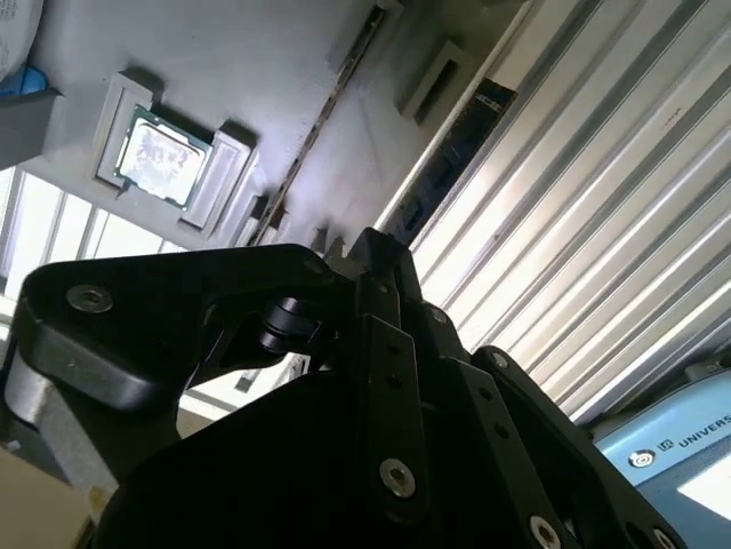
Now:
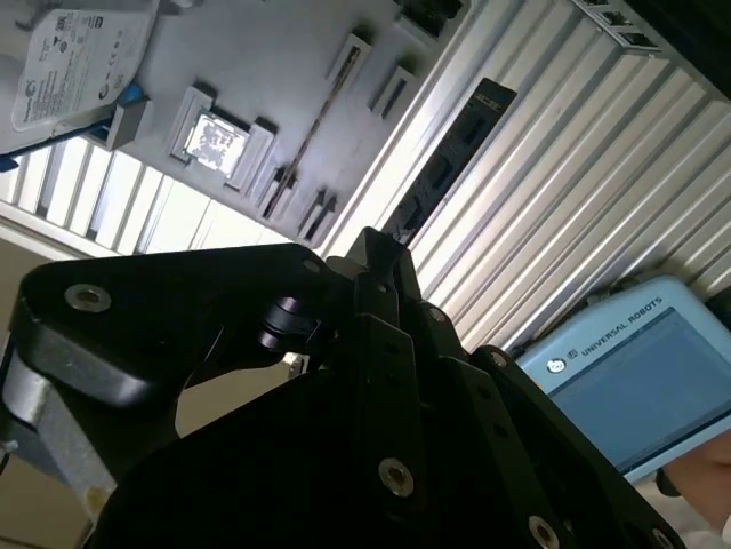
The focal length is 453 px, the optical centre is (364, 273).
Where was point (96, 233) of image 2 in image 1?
[4, 285]
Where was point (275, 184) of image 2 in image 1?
[253, 222]
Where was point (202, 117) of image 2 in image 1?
[139, 121]
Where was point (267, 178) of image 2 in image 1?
[244, 211]
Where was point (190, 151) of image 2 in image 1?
[124, 172]
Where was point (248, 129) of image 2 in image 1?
[210, 140]
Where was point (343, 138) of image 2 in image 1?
[355, 153]
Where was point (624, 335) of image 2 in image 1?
out of view
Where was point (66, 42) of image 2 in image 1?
out of view
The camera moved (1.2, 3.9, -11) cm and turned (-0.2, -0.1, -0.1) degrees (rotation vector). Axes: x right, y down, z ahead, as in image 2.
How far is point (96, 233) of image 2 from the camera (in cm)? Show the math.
Match in image 1: (4, 285)
Lens distortion: small
Without the rotation = (4, 285) rotated by (0.2, 0.1, 0.1) degrees = (5, 283)
Parallax in x = 5 - 96 = -91 px
Pixels from centre = 5 - 364 = -359 px
Depth = (focal length × move right - pixels from centre × move ahead) / parallax = (453 × 1.2 - (-359) × (-11)) / (-91) = (543.6 - 3949) / (-91) = -3405.4 / (-91) = 37.4 cm
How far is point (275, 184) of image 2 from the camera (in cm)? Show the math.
Match in image 1: (253, 222)
Lens distortion: small
Without the rotation = (253, 222) rotated by (0.2, 0.1, 0.1) degrees = (254, 220)
Parallax in y = 220 - 184 = 36 px
Pixels from centre = 220 - 273 = -53 px
Depth = (focal length × move down - pixels from centre × move ahead) / parallax = (453 × 3.9 - (-53) × (-11)) / 36 = (1766.7 - 583) / 36 = 1183.7 / 36 = 32.9 cm
